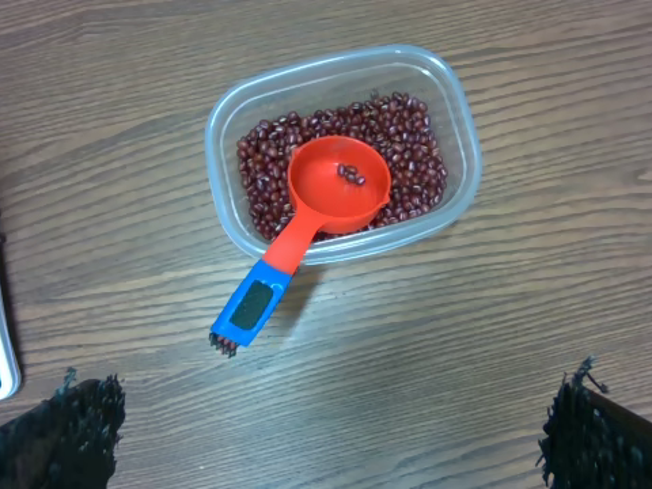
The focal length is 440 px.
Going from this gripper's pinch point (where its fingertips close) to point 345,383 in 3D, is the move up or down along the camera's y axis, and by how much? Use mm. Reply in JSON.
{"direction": "down", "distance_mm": 65}

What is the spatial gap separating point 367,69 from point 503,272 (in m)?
0.17

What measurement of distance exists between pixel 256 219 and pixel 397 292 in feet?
0.38

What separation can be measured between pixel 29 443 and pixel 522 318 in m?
0.31

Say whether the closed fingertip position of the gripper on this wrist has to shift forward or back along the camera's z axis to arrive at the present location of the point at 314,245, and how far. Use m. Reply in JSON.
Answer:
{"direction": "forward", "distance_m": 0.158}

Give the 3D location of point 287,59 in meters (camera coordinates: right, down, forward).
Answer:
(-0.030, -0.144, 0.343)

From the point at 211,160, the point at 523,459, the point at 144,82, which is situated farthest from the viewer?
the point at 144,82

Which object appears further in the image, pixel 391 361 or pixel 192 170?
pixel 192 170

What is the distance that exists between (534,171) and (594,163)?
46 millimetres

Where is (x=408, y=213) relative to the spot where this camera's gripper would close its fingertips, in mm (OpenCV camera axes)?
(52, -55, 198)

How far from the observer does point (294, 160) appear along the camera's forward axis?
10.82 inches

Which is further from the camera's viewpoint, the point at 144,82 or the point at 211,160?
the point at 144,82

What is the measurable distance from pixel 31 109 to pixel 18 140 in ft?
0.09

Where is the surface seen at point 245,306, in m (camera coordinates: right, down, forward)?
(-0.042, 0.032, 0.232)

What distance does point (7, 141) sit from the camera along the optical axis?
345 millimetres

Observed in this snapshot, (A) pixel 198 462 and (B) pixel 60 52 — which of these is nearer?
(A) pixel 198 462

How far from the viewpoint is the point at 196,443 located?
0.32 m

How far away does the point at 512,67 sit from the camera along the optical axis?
13.21 inches

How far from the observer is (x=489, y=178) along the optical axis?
32.7cm

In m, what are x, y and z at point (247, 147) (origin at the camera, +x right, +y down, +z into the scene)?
(-0.052, -0.065, 0.296)

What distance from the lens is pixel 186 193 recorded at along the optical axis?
0.34m

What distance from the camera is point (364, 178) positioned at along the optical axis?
0.949 ft

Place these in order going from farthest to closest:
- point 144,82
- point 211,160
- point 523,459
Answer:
point 144,82
point 523,459
point 211,160

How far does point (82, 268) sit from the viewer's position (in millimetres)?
333

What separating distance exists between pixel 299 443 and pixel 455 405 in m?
0.11

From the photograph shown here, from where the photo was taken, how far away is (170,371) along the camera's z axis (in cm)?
32.2

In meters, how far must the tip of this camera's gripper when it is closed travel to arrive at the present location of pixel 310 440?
0.24
